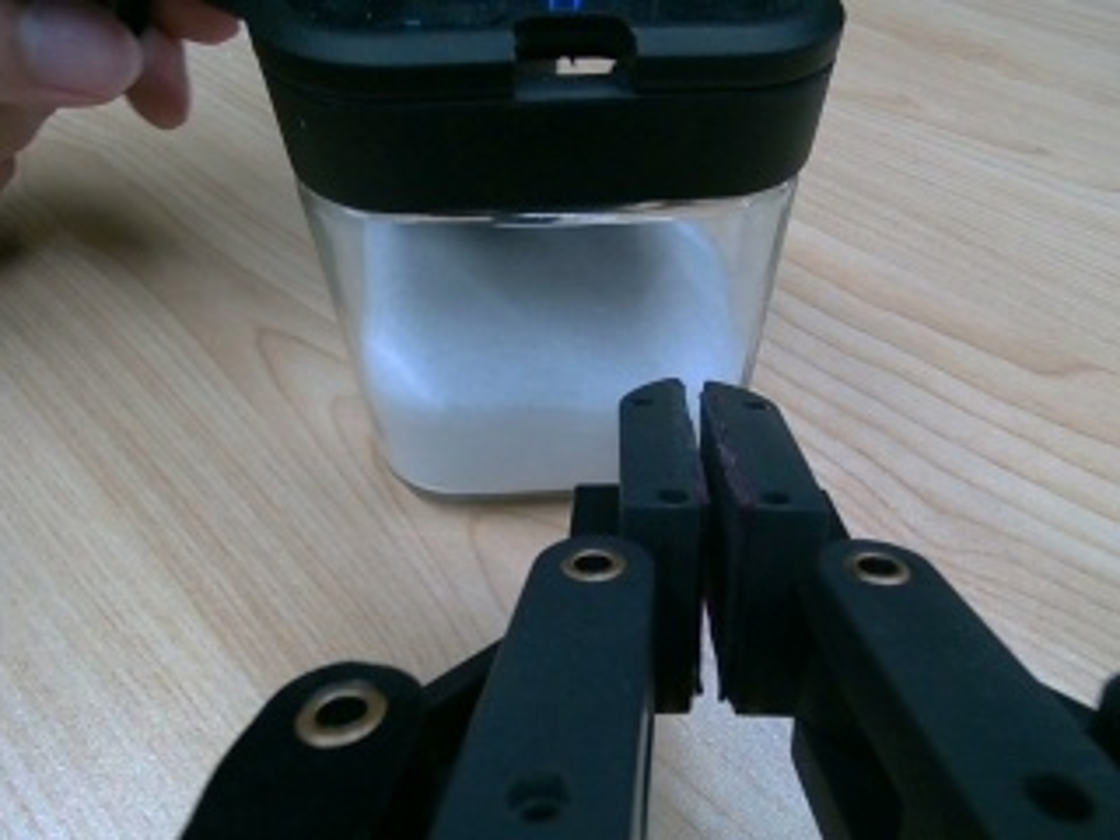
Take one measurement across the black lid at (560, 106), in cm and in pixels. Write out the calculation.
Physical size: about 6.6 cm
Edges: (274, 106), (820, 106)
Size in pixels = 820 - 274 = 546 px
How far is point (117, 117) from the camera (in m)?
0.241
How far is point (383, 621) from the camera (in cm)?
13.0
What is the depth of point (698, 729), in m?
0.120
